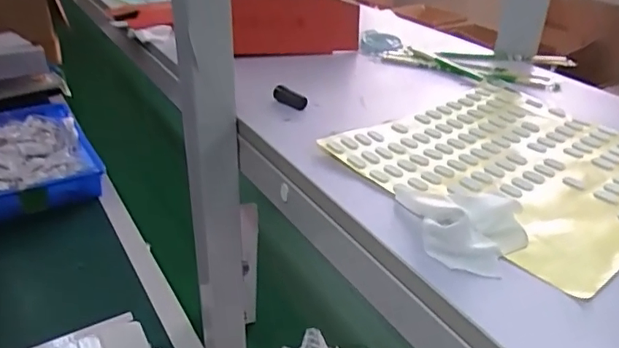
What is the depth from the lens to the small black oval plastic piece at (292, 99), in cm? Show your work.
Edge pixels: (273, 90), (306, 106)
Real size across the line of sight ≈ 3.8 cm
Size in pixels = √((306 − 273)² + (106 − 90)²) = 37 px
Focal length ≈ 540 px
Distance = focal length × real size / size in pixels = 540 × 3.8 / 37 = 55.5 cm
